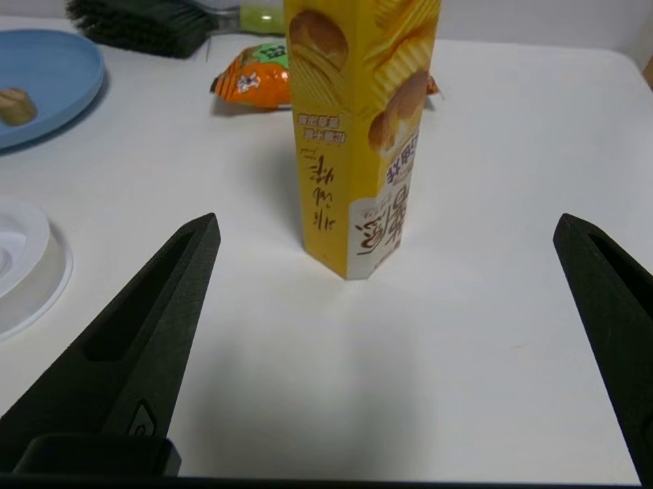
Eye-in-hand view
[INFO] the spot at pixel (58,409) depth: 6.6 centimeters
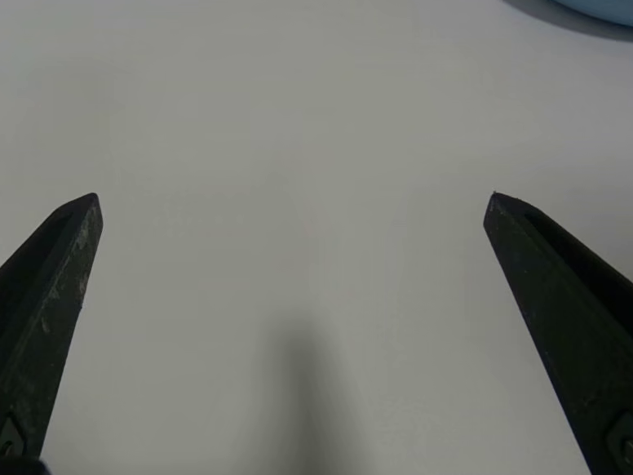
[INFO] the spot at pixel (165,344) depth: 19.9 centimeters
